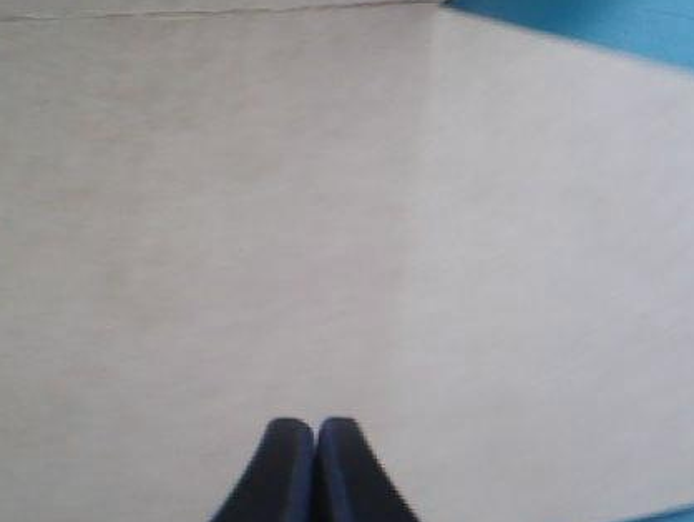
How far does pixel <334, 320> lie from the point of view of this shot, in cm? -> It's roughly 25.2 cm from the lens.
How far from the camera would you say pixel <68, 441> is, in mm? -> Maybe 235 mm.
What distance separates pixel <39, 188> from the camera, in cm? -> Depth: 27.2 cm.
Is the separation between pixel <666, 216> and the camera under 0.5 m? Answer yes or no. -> Yes
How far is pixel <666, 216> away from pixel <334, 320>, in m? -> It comes to 0.111 m.
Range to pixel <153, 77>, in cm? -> It's roughly 29.2 cm from the lens.
